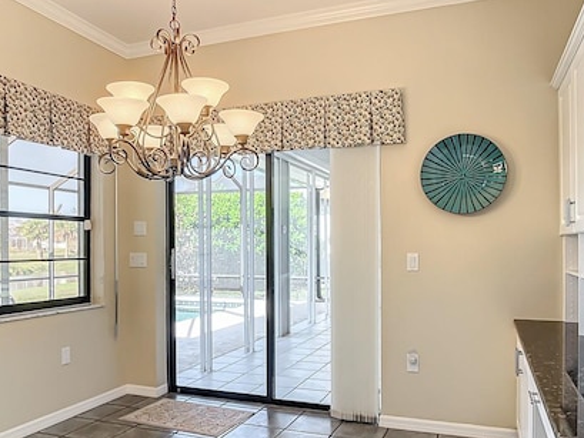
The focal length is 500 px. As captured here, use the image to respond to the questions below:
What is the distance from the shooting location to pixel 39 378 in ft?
11.3

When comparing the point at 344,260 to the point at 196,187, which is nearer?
the point at 344,260

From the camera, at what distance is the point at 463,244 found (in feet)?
10.9

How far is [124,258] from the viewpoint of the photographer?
427cm

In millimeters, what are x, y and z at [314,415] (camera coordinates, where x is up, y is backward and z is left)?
(-1471, -3656, -171)

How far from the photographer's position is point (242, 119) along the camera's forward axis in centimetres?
231

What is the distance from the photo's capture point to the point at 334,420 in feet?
11.7

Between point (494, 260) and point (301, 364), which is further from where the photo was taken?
point (301, 364)

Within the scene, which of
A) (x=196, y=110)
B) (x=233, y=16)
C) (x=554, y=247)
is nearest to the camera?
(x=196, y=110)

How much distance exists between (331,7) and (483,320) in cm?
239

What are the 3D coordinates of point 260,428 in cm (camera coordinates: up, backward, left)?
(-146, -341, 22)

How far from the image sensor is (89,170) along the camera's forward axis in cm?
413

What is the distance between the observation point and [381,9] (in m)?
3.56

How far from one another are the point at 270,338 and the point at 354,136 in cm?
173

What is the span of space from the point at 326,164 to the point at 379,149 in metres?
0.66

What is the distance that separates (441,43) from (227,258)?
2336 millimetres

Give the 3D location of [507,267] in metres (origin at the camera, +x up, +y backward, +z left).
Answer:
(-0.32, -3.22, -1.39)

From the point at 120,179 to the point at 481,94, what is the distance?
2.91 meters

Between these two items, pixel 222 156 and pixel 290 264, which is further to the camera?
pixel 290 264

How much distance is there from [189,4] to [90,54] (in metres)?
0.98

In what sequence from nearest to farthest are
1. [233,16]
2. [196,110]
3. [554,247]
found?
[196,110] → [554,247] → [233,16]

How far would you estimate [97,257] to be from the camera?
13.5 ft

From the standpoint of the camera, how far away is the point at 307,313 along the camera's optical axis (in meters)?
4.30
